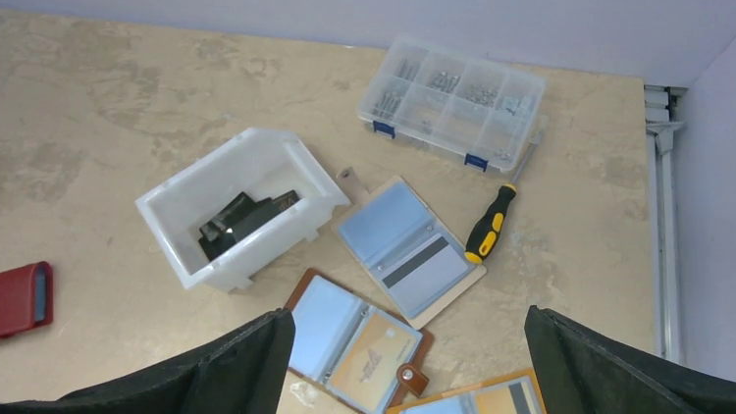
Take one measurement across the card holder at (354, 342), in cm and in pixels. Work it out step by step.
Real size ≈ 10.1 cm
Edge pixels: (323, 390), (371, 302)
Size in the image = √((371 − 323)² + (390 − 302)²) = 100 px
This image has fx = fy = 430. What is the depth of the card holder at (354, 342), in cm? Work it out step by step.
Depth = focal length × real size / size in the image = 430 × 10.1 / 100 = 43.4 cm
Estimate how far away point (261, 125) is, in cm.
55.8
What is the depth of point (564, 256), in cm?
48.4
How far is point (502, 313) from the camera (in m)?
0.461
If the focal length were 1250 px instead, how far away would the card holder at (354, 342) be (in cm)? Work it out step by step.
Depth = focal length × real size / size in the image = 1250 × 10.1 / 100 = 126.2 cm
